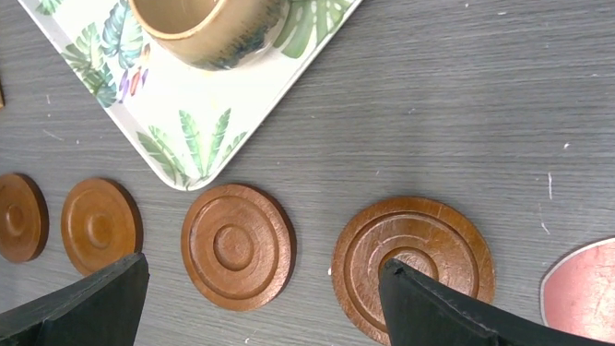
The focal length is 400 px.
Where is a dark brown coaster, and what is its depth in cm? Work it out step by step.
Position in the image: (17, 210)
Endpoints: (17, 173), (17, 262)
Apparent span = 262 - 173 = 89 px
Actual span ≈ 10.8 cm
Depth = focal length · actual span / apparent span = 400 · 10.8 / 89 = 48.5 cm
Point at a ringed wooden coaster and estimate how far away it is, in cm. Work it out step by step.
Position in the image: (237, 229)
Endpoints: (238, 184), (238, 310)
Apparent span = 310 - 184 = 126 px
Actual span ≈ 10.8 cm
Depth = focal length · actual span / apparent span = 400 · 10.8 / 126 = 34.3 cm
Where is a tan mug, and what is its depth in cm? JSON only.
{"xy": [215, 28], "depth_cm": 23.7}
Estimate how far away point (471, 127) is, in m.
0.259
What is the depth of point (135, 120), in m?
0.380
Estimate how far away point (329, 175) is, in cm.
30.6
